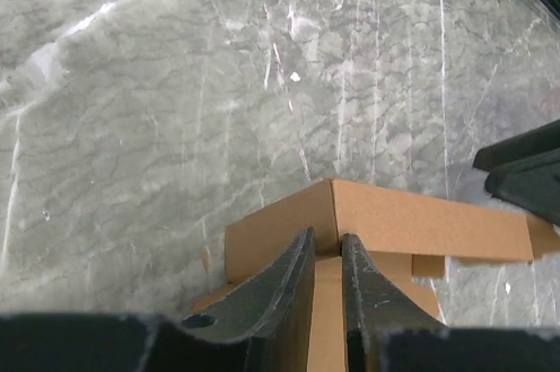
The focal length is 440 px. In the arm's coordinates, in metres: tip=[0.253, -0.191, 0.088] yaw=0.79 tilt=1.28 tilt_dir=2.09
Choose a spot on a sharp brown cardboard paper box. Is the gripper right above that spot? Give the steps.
Sharp brown cardboard paper box: pixel (409, 231)
Where the gripper would land: (326, 242)
Error right in the picture ≈ 0.036 m
Error up in the picture ≈ 0.008 m
Picture right, in the arm's axes = (cos(yaw), sin(yaw)) = (cos(0.79), sin(0.79)) = (0.704, 0.710)
Picture up, in the arm's axes = (-sin(yaw), cos(yaw)) = (-0.710, 0.704)
Move = error right · picture right + error up · picture up = 0.036 · (0.704, 0.710) + 0.008 · (-0.710, 0.704) = (0.020, 0.031) m
Target = tip + move = (0.253, -0.191) + (0.020, 0.031) = (0.273, -0.160) m
Length of the move = √(0.020² + 0.031²) = 0.037 m
Lined up (within 0.02 m)? 0.037 ≥ 0.02, so no
